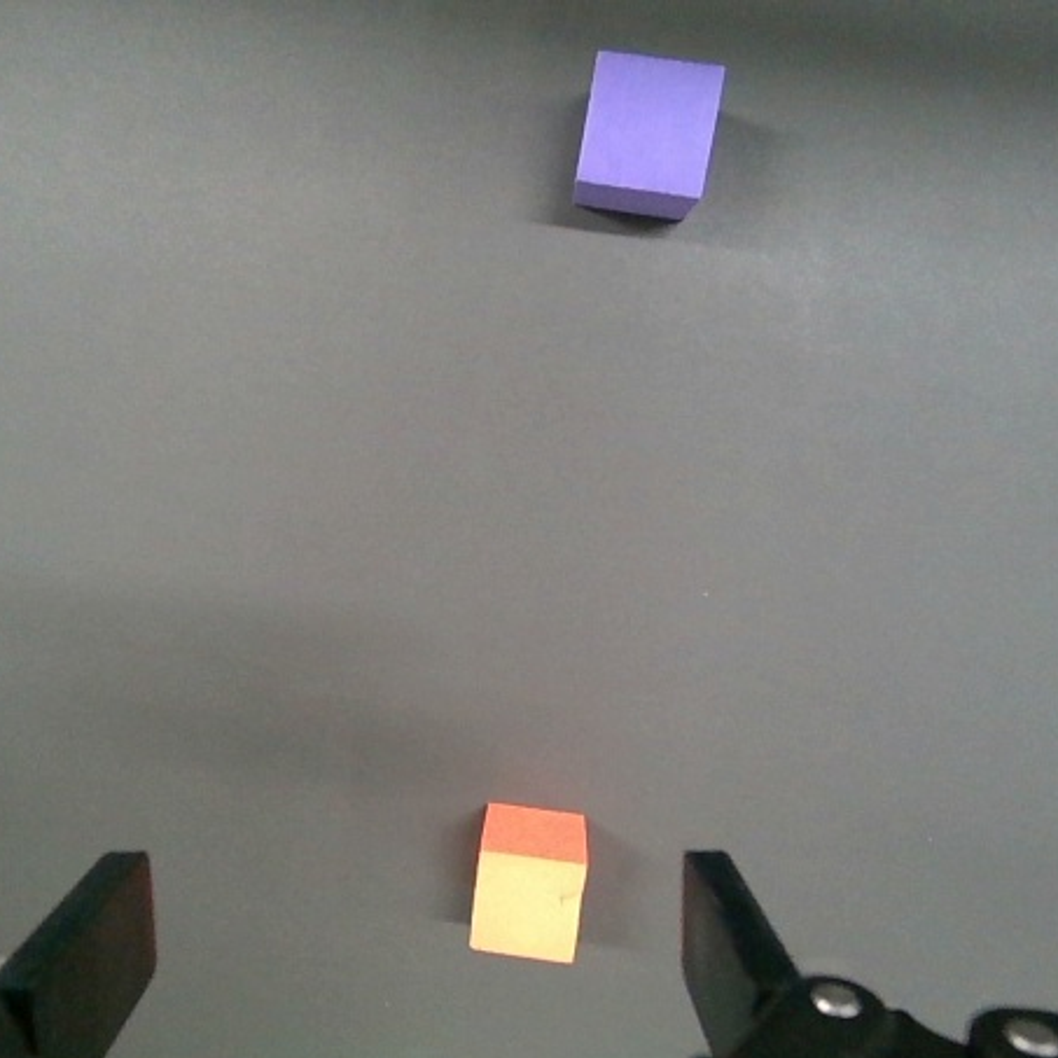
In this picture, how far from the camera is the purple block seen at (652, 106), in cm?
43

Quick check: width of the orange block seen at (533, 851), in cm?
6

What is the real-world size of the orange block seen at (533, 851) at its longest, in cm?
8

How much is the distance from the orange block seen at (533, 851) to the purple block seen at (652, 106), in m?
0.39

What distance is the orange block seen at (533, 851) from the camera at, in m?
0.51

